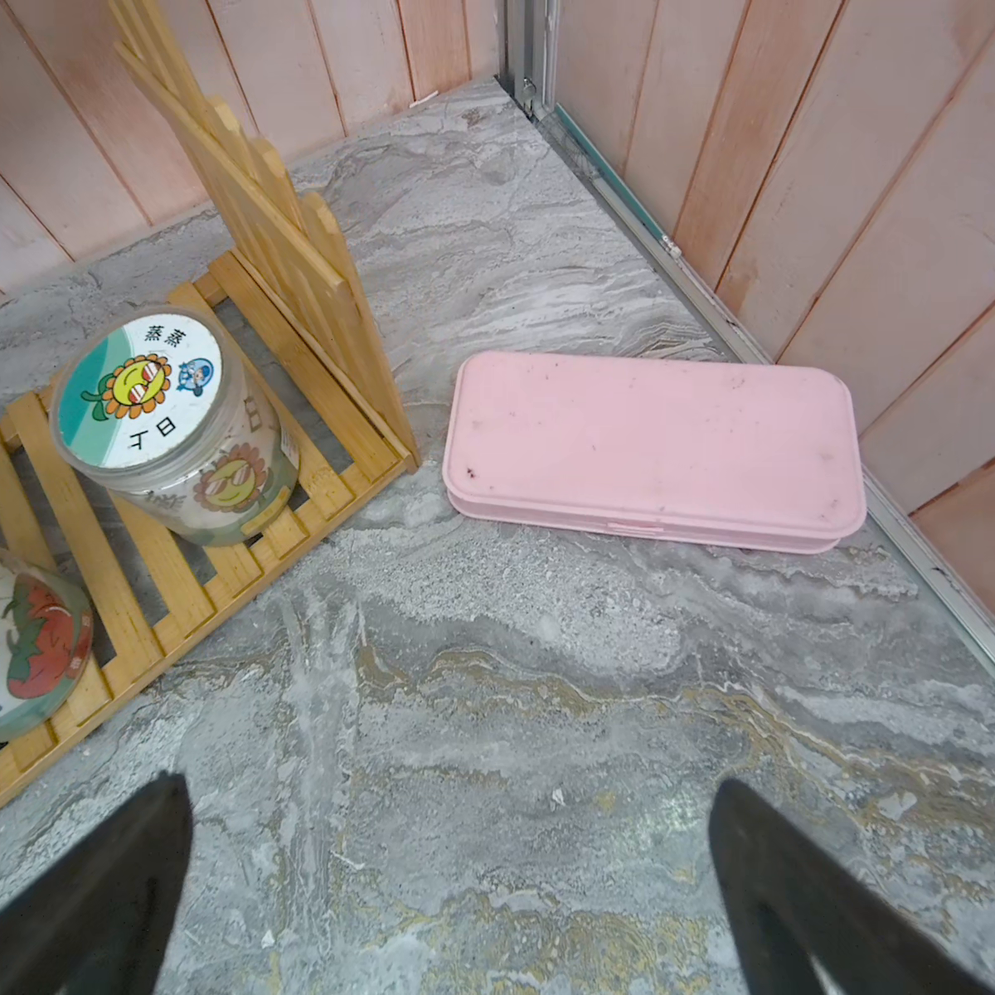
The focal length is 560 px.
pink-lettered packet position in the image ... no pink-lettered packet in this image
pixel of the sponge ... no sponge visible
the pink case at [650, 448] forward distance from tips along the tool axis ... 0.203 metres
